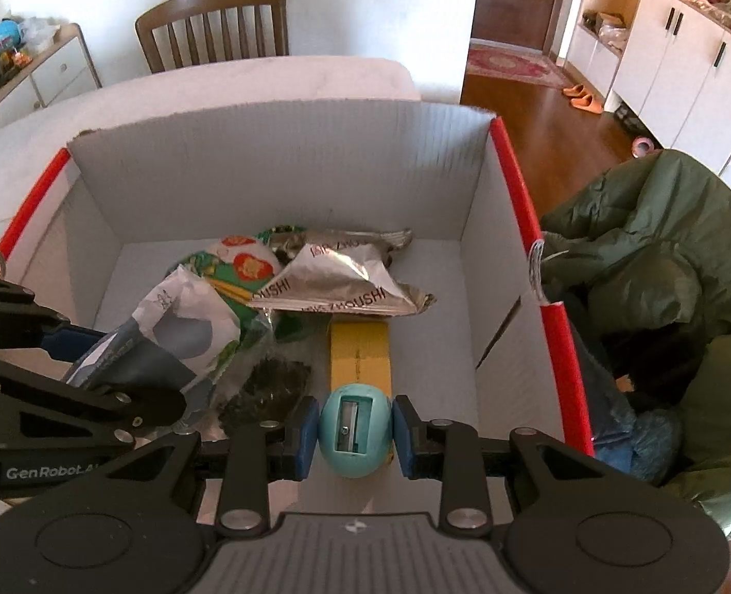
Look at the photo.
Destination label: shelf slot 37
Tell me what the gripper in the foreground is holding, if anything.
It is holding a teal, egg-shaped pencil sharpener between its jaws.

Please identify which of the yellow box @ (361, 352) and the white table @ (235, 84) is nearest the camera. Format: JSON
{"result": "yellow box"}

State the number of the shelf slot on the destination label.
The destination label says shelf slot 37.

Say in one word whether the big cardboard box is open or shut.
Open

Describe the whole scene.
A robotic gripper is working over a red-edged cardboard box that holds several wrapped packages and a yellow item. Around the box are a pale tabletop, a wooden chair and a dark green padded garment. Further back there are white cabinets and a pair of orange slippers on a wooden floor.

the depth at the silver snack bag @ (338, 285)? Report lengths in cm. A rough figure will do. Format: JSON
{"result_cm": 19}

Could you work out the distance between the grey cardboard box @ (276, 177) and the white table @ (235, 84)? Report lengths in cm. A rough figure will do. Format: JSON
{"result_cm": 25}

